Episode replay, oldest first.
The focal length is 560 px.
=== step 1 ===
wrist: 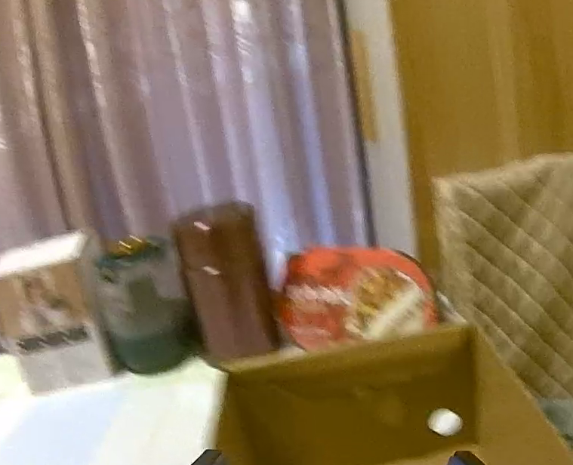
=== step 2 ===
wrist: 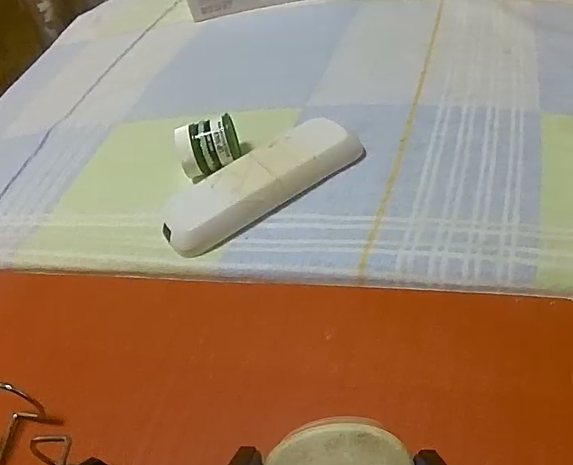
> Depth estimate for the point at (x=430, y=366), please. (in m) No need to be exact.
0.21
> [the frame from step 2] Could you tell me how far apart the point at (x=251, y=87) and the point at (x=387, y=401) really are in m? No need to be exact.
0.27
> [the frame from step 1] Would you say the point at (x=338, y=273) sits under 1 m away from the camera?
Yes.
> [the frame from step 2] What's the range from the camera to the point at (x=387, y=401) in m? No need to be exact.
0.20
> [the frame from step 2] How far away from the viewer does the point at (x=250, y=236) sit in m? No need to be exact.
0.29
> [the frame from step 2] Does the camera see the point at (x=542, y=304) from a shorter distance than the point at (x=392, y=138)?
Yes.
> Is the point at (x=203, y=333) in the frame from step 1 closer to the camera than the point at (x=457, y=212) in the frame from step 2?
No.
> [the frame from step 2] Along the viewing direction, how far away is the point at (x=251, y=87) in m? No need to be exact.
0.40
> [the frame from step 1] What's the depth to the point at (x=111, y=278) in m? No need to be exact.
0.70
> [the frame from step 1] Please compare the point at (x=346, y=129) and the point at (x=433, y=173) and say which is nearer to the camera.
point at (x=433, y=173)
